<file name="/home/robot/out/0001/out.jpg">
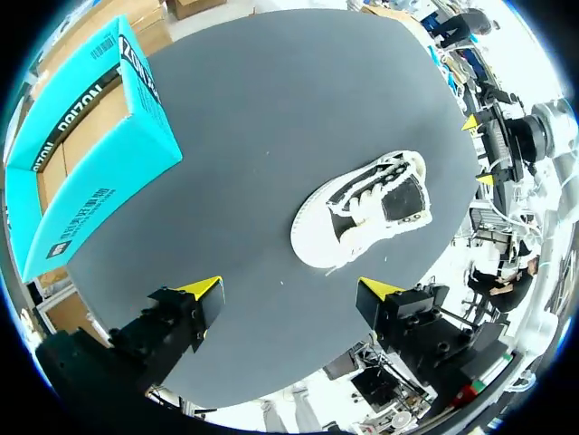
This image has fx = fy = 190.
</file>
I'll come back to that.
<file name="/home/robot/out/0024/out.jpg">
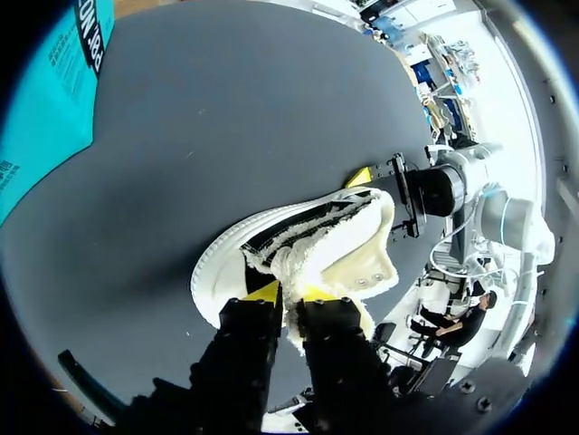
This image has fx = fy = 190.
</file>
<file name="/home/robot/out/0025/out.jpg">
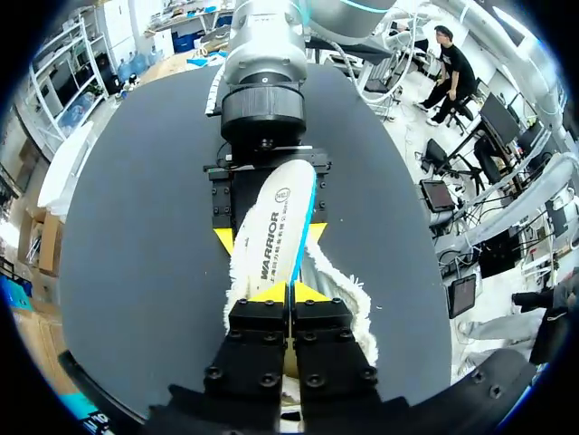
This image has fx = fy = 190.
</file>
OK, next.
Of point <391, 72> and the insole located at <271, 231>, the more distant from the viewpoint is point <391, 72>.
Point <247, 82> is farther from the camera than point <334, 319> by 82 millimeters.
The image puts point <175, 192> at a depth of 231 millimeters.
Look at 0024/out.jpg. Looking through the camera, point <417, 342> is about 2243 millimeters away.
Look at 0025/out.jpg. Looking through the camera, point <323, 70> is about 435 millimeters away.
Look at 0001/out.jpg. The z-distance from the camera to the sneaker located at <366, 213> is 203 millimeters.
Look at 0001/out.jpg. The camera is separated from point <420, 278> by 351 millimeters.
